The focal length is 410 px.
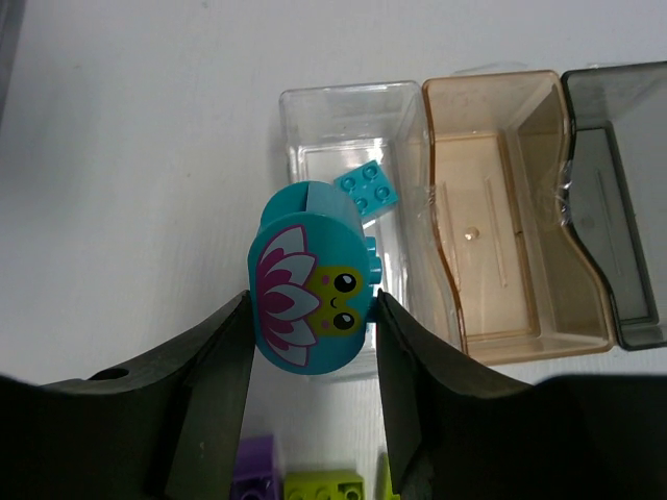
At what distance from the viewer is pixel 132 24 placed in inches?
11.99

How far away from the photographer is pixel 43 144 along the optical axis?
0.29 m

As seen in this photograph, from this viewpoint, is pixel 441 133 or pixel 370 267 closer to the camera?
pixel 370 267

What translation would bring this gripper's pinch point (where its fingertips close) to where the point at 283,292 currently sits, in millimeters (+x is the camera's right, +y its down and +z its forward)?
(-9, -5, -21)

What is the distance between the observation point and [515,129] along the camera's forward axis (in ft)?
0.95

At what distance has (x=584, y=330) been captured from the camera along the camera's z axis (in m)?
0.23

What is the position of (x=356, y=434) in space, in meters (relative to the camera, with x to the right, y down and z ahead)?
(0.015, 0.115, 0.261)

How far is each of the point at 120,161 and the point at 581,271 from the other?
12.07 inches

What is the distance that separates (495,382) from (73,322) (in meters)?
0.28

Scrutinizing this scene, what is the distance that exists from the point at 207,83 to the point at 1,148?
0.500 feet

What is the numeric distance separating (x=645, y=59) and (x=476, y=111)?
15.9 cm

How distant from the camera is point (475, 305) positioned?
0.904 feet

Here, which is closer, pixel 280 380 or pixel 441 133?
pixel 280 380

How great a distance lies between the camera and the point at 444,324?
223mm

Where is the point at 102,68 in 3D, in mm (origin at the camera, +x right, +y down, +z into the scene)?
(-171, -139, 298)

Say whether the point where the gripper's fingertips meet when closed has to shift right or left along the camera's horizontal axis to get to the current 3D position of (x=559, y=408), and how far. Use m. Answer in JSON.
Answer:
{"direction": "right", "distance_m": 0.026}

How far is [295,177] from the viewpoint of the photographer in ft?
0.92

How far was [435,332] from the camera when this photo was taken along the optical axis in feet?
0.86

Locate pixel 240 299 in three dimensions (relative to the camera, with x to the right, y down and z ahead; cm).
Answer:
(-3.1, 1.4, 13.4)

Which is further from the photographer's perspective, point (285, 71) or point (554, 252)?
point (285, 71)

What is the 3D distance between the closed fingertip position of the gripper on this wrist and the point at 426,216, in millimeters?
118

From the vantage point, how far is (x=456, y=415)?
0.05 metres

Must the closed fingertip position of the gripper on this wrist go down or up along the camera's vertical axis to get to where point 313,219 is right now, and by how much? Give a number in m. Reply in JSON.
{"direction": "up", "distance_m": 0.027}

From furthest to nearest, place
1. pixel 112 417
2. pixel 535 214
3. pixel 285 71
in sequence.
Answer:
pixel 285 71 > pixel 535 214 > pixel 112 417

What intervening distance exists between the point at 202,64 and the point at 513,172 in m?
0.24

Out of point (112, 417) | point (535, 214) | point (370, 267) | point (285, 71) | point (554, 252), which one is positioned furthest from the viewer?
point (285, 71)

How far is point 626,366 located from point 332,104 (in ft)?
0.85
